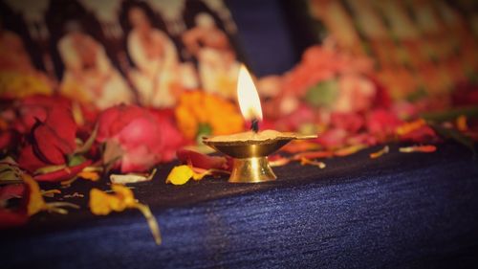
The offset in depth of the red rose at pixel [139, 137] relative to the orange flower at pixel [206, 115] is -0.113 m.
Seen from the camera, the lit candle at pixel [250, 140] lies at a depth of 0.315 m.
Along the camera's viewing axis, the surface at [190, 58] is 0.584 m out.
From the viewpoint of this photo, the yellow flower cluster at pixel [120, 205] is 0.293 m away.
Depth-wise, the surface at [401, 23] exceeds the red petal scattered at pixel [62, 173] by 0.322 m.
